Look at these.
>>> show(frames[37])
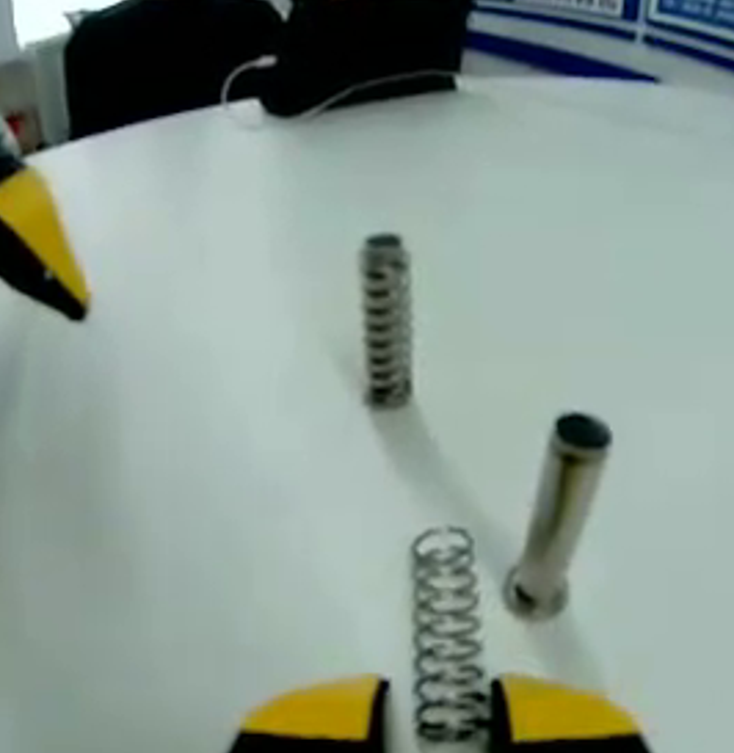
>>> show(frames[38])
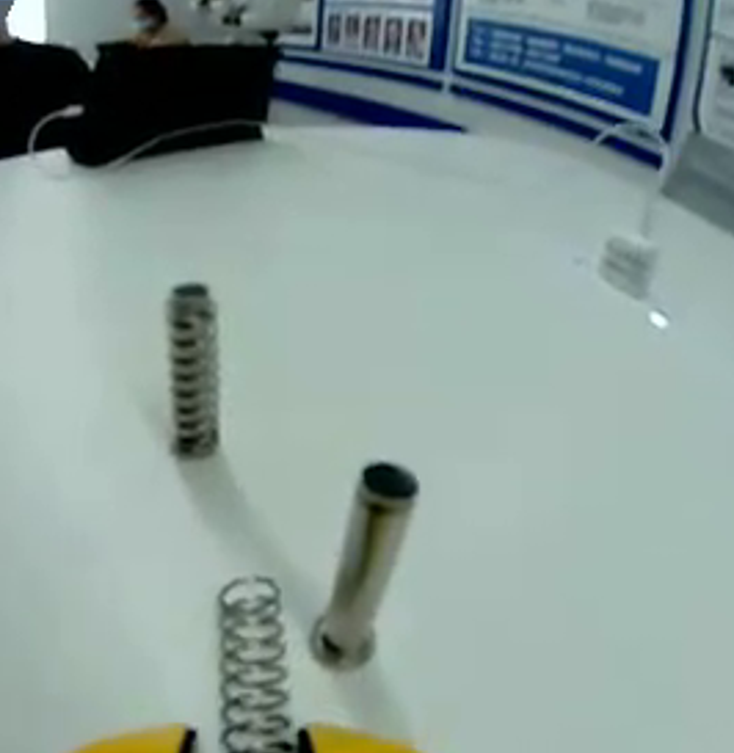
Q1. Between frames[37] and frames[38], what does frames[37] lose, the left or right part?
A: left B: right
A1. B

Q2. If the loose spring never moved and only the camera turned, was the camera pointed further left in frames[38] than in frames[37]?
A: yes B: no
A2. B

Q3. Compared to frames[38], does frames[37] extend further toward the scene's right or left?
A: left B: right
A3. A

